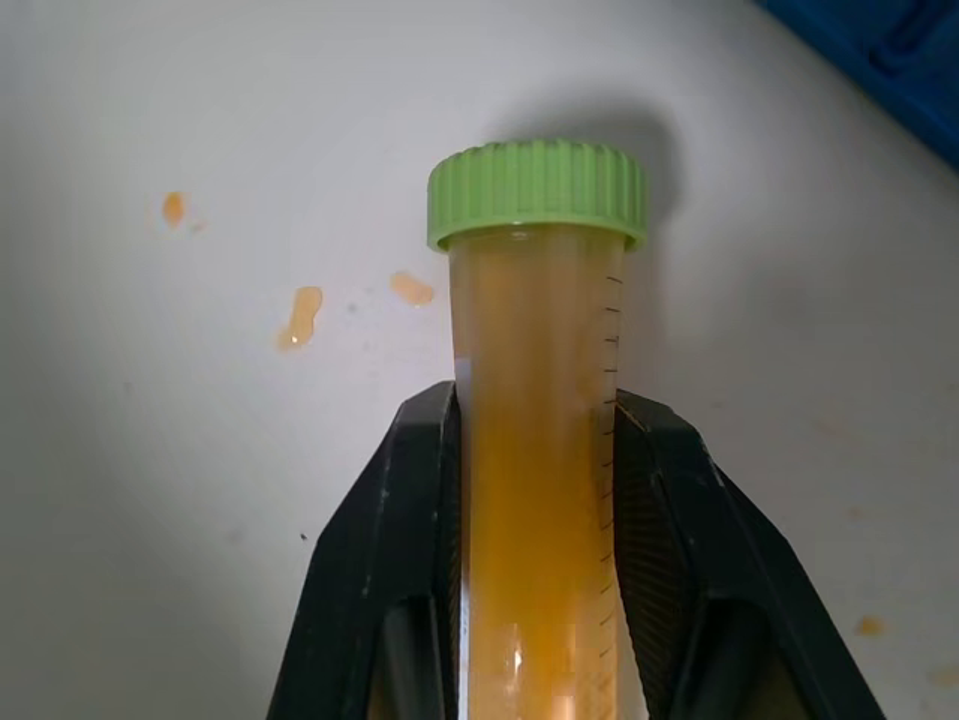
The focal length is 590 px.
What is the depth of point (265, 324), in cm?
12.9
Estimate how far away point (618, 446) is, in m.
0.087
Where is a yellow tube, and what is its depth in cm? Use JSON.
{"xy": [534, 288], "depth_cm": 8.2}
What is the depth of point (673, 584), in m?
0.064
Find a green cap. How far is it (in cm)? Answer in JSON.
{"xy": [534, 180], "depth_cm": 7.8}
